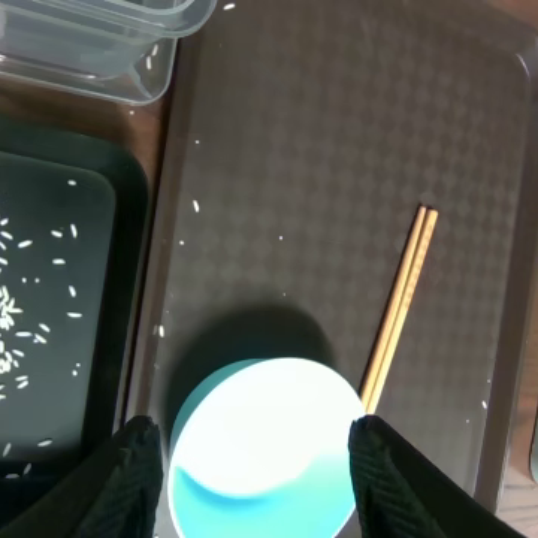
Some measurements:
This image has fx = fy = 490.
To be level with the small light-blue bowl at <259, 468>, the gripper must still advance 0.15 m.
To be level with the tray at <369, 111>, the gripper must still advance 0.27 m.
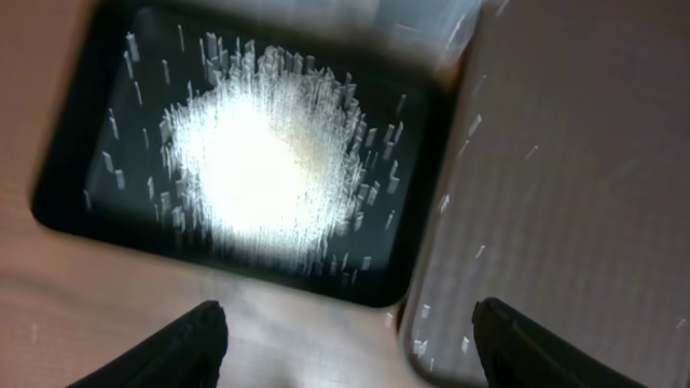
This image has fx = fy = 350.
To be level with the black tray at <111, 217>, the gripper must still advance 0.16 m.
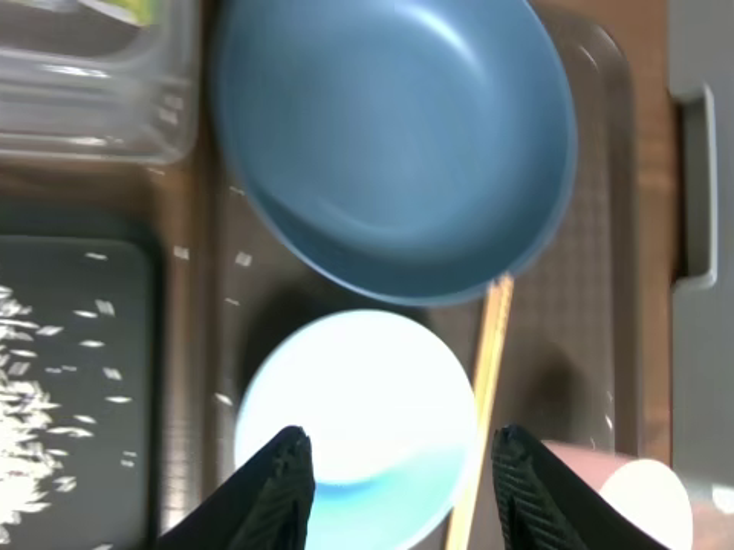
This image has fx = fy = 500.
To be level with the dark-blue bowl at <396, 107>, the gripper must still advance 0.25 m.
